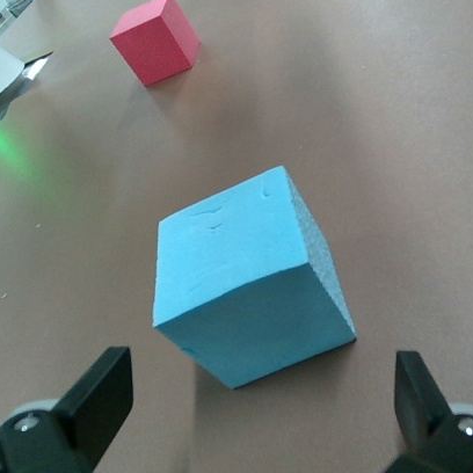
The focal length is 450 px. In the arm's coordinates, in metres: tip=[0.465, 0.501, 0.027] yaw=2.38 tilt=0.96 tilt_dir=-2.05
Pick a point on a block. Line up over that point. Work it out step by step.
Block: pixel (252, 304)
Spot straight below the gripper: (302, 393)
Gap right in the picture ≈ 0.000 m
Gap up in the picture ≈ 0.015 m
Picture right, in the arm's axes = (cos(yaw), sin(yaw)) = (cos(2.38), sin(2.38)) = (-0.724, 0.690)
Picture up, in the arm's axes = (-sin(yaw), cos(yaw)) = (-0.690, -0.724)
Move = gap right × picture right + gap up × picture up = 0.000 × (-0.724, 0.690) + 0.015 × (-0.690, -0.724) = (-0.010, -0.011) m
New position = tip + move = (0.465, 0.501) + (-0.010, -0.011) = (0.455, 0.490) m
Length of the move = √((-0.010)² + (-0.011)²) = 0.015 m
Lined up already (within 0.02 m)? 0.015 < 0.02, so yes
